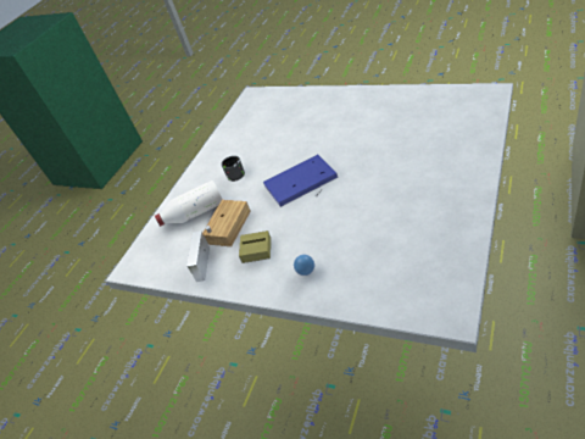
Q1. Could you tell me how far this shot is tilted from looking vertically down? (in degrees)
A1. 48

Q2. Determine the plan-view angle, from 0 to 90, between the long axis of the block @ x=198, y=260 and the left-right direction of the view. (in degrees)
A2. 89

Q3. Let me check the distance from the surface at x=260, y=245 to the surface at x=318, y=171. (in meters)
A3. 0.258

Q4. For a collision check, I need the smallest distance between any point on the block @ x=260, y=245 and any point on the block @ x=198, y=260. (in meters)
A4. 0.079

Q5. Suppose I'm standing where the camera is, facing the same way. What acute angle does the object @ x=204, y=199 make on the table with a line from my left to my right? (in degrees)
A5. 25

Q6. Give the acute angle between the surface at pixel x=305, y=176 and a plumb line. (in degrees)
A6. 90

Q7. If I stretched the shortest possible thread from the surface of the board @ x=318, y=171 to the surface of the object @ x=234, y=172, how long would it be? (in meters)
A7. 0.076

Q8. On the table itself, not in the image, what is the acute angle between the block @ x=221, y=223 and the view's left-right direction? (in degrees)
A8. 70

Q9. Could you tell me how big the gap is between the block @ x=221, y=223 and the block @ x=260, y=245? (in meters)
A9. 0.024

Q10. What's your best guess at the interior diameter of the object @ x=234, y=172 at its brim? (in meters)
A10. 0.043

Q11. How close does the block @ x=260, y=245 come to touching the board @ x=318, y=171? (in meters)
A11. 0.095

